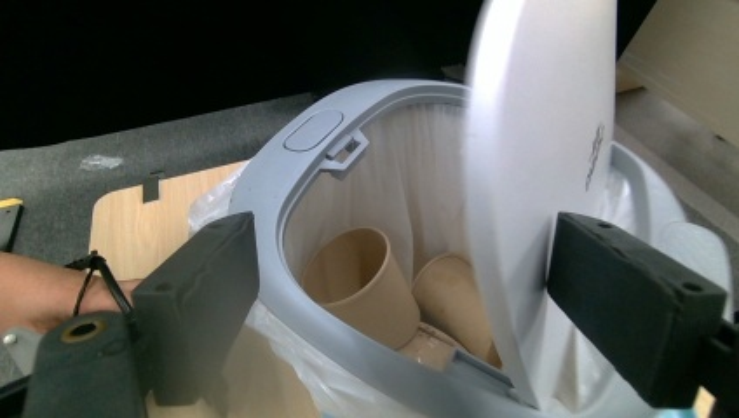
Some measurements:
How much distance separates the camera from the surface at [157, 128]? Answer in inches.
63.6

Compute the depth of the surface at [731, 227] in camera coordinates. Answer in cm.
138.8

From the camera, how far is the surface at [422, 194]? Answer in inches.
12.0

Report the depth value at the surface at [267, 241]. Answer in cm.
16.5

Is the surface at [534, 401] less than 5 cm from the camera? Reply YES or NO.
NO

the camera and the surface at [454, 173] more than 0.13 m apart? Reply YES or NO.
YES

